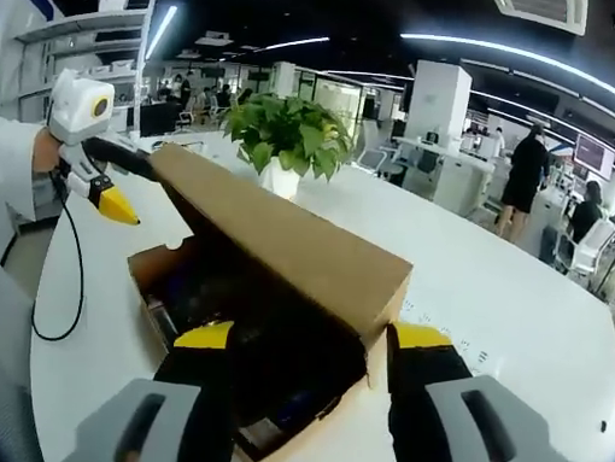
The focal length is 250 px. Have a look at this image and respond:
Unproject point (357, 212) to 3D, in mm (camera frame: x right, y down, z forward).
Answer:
(144, -51, 720)

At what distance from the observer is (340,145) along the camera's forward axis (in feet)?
2.214

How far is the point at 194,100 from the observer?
16.861 feet

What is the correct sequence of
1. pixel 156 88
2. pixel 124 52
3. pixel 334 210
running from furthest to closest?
pixel 156 88 > pixel 124 52 > pixel 334 210

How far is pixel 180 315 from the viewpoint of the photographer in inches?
11.25

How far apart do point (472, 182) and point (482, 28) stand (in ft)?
7.591

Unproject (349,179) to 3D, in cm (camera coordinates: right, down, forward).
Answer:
(17.0, -21.1, 101.3)

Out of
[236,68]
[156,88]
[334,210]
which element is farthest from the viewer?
[236,68]

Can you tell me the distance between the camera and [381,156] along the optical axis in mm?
2847

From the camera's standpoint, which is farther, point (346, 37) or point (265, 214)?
point (346, 37)

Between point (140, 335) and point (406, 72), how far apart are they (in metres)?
6.322

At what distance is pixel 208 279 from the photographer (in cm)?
34.2

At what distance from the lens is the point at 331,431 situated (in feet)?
0.694

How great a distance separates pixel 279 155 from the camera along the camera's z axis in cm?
59.0

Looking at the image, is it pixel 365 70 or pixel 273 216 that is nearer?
pixel 273 216

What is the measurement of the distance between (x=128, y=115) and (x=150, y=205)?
6.394 ft

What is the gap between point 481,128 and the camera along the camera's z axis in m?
4.779

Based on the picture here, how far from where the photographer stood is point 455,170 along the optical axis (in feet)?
8.391

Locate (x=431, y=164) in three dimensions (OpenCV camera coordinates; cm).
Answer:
(227.5, -119.4, 417.3)

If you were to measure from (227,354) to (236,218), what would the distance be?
8.2 centimetres

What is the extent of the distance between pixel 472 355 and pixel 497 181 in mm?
2763

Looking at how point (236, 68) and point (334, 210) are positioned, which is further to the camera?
point (236, 68)

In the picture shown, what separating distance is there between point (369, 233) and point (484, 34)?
13.040 ft
